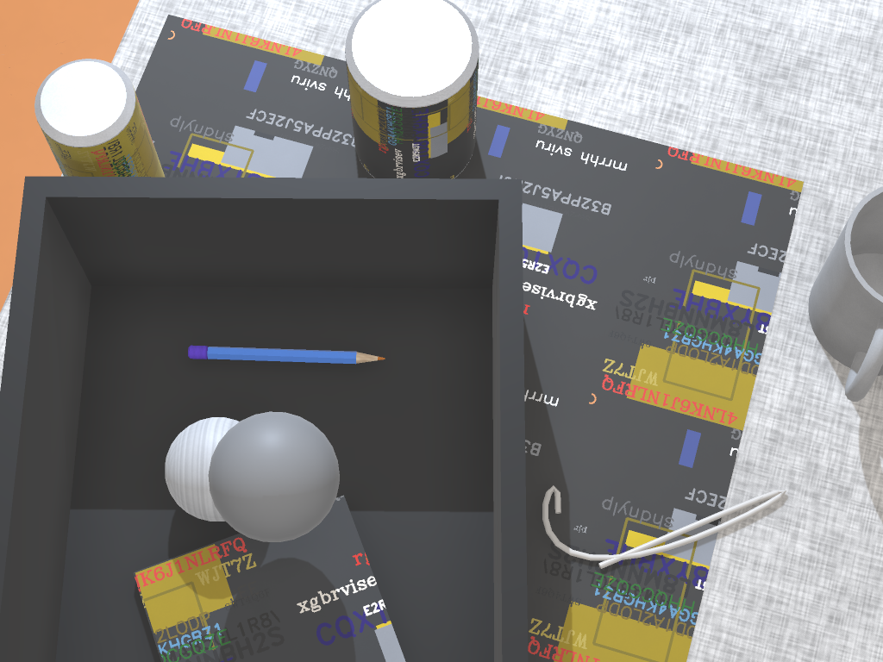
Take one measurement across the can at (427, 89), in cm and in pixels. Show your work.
True size ≈ 7.1 cm
Edge pixels: (349, 89), (477, 89)
Size in pixels = 477 - 349 = 128 px
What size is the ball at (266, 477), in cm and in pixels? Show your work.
True size ≈ 6.5 cm
Edge pixels: (209, 477), (339, 477)
Size in pixels = 339 - 209 = 130 px
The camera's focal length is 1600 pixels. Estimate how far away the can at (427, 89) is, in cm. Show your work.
Depth = focal length × true size / size in pixels = 1600 × 7.1 / 128 = 88.8 cm
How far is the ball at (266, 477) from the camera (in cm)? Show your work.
Depth = focal length × true size / size in pixels = 1600 × 6.5 / 130 = 80.0 cm
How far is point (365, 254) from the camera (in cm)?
89.9
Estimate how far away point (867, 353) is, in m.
0.851
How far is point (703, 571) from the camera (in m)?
0.883
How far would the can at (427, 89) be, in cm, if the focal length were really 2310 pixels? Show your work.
Depth = focal length × true size / size in pixels = 2310 × 7.1 / 128 = 128.1 cm
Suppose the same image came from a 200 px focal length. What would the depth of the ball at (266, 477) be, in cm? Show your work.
Depth = focal length × true size / size in pixels = 200 × 6.5 / 130 = 10.0 cm
